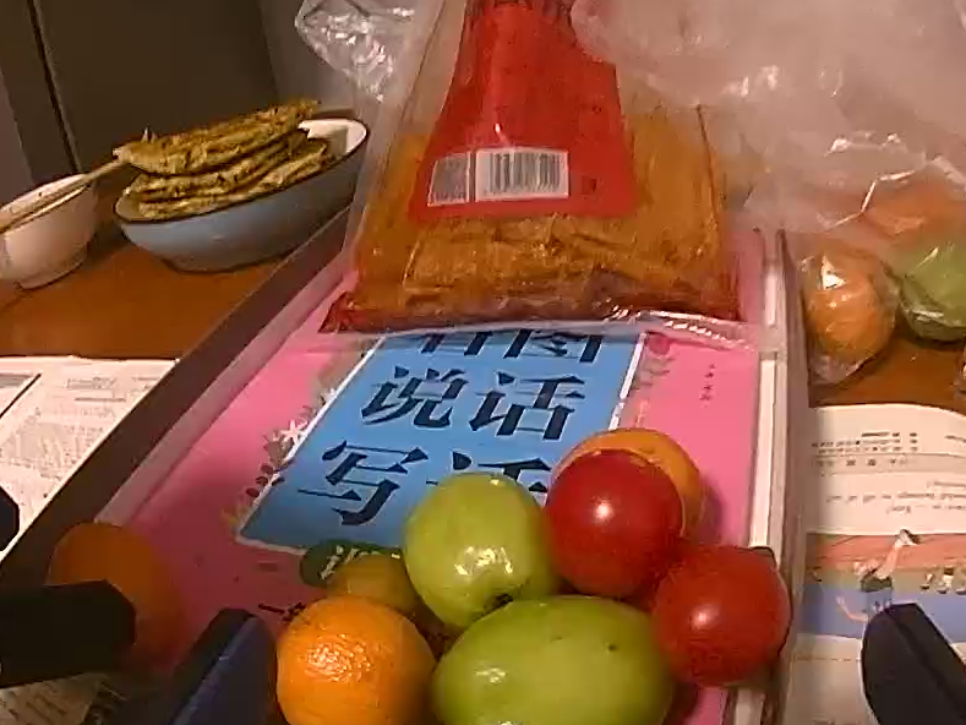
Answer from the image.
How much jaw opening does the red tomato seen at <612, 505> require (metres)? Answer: roughly 0.030 metres
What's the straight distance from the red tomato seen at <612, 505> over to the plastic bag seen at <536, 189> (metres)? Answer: roughly 0.170 metres
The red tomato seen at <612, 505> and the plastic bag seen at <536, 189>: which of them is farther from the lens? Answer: the plastic bag
